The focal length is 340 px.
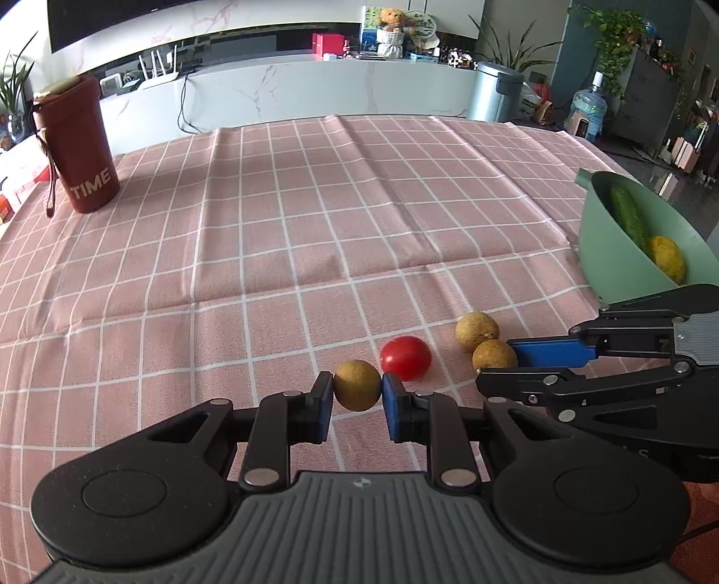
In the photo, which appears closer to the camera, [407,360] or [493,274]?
[407,360]

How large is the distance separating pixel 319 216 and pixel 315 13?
1.703 meters

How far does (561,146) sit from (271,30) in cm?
159.1

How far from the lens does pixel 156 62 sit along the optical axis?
110.8cm

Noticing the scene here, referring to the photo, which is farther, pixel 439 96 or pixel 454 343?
pixel 439 96

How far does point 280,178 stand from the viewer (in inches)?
13.09

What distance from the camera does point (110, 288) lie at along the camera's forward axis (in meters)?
0.221

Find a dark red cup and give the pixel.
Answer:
[77, 148]

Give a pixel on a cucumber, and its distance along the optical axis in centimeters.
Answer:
(627,216), 24.8 centimeters

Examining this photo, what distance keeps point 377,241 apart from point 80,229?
32.8 centimetres

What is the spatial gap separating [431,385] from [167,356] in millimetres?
169

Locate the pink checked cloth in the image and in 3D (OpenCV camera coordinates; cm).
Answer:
(315, 225), at (-4.0, -6.5, 28.3)

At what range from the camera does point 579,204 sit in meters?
0.367

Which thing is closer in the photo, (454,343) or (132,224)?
(454,343)

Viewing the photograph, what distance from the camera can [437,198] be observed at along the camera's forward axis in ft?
1.077

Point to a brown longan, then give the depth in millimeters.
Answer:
[357, 385], 135 millimeters

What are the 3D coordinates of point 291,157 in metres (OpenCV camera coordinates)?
(-0.082, -0.167, 0.364)

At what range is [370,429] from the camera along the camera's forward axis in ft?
0.577

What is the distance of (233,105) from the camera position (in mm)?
1293

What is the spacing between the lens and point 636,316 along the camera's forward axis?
0.138m

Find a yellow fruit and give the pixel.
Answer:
(667, 258)

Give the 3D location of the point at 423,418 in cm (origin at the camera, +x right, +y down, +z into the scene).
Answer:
(2.0, 3.7, 9.9)

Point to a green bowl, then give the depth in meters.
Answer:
[602,252], 0.219 meters
